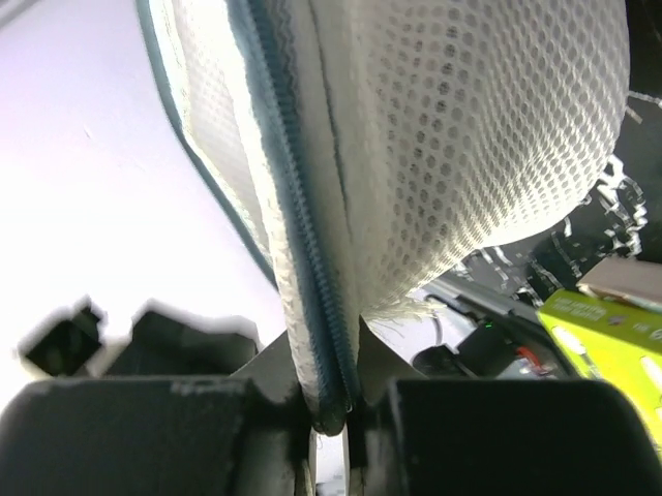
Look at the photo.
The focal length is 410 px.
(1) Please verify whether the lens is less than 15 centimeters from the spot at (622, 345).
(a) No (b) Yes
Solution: (a)
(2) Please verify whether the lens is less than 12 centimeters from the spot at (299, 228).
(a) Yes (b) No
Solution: (a)
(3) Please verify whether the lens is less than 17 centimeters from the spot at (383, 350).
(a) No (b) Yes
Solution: (b)
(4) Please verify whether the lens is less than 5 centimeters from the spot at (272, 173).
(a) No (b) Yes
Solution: (a)
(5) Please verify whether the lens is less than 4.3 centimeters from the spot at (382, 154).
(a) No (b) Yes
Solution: (a)
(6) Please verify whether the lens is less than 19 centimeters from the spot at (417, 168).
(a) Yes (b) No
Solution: (a)
